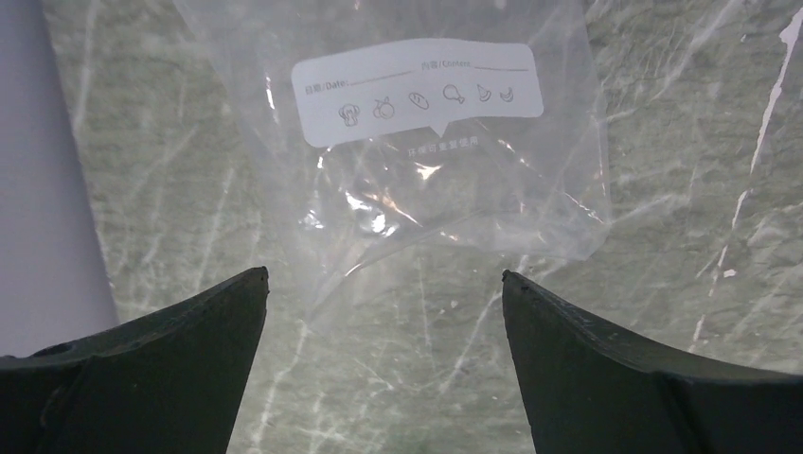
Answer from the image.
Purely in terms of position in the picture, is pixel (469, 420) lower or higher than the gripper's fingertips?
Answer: Lower
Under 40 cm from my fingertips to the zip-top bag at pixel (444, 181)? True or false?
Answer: True
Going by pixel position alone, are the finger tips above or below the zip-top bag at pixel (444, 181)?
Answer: Below
